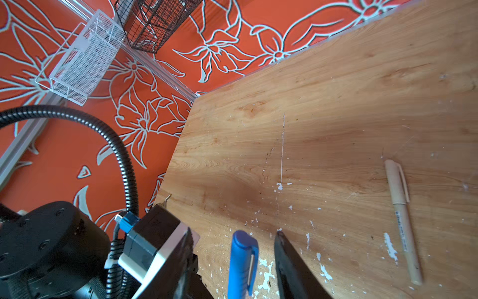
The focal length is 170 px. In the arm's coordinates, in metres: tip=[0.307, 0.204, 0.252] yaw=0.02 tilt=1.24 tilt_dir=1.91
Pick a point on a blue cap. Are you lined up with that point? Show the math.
Blue cap: at (243, 261)
Going straight down, the gripper lands at: (235, 241)
Offset right in the picture ~ 0.000 m
Offset up in the picture ~ -0.009 m
Picture right, in the arm's axes = (cos(yaw), sin(yaw)) = (cos(0.02), sin(0.02)) = (1.000, 0.020)
Picture up, in the arm's axes = (-sin(yaw), cos(yaw)) = (-0.020, 1.000)
Move = offset right * picture right + offset up * picture up = 0.000 * (1.000, 0.020) + (-0.009) * (-0.020, 1.000) = (0.000, -0.009) m
Target = tip + move = (0.307, 0.204) + (0.000, -0.009) = (0.307, 0.195) m
Length of the move = sqrt(0.000**2 + (-0.009)**2) = 0.009 m
Lined up (within 0.02 m)? 0.009 < 0.02, so yes
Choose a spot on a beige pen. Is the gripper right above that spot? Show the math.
Beige pen: at (402, 219)
Going straight down, the gripper lands at: (235, 241)
Offset right in the picture ~ 0.082 m
Offset up in the picture ~ 0.037 m
Picture right, in the arm's axes = (cos(yaw), sin(yaw)) = (cos(0.02), sin(0.02)) = (1.000, 0.020)
Picture up, in the arm's axes = (-sin(yaw), cos(yaw)) = (-0.020, 1.000)
Move = offset right * picture right + offset up * picture up = 0.082 * (1.000, 0.020) + 0.037 * (-0.020, 1.000) = (0.081, 0.039) m
Target = tip + move = (0.307, 0.204) + (0.081, 0.039) = (0.388, 0.243) m
Length of the move = sqrt(0.081**2 + 0.039**2) = 0.090 m
Lined up (within 0.02 m)? 0.090 >= 0.02, so no
